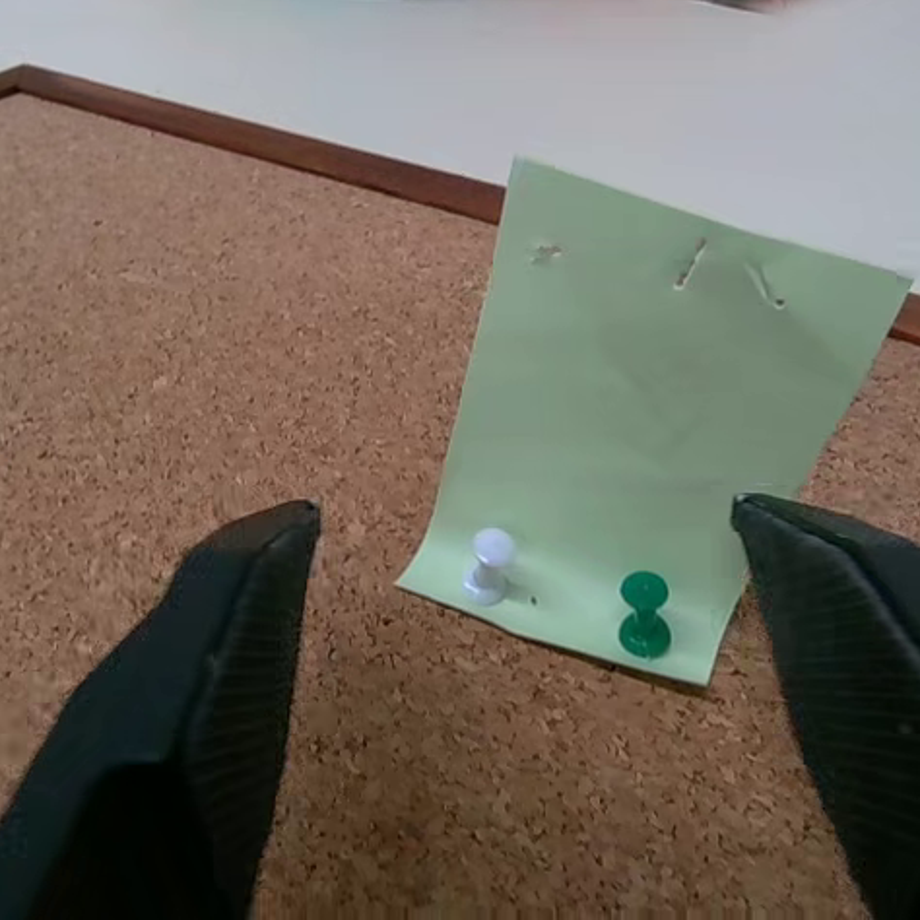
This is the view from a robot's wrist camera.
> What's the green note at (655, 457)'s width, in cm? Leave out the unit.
5.2
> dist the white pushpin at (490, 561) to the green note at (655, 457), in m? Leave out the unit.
0.030
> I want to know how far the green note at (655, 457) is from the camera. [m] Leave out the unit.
0.114
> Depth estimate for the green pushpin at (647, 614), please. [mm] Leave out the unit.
113
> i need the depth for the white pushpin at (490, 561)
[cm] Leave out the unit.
11.7
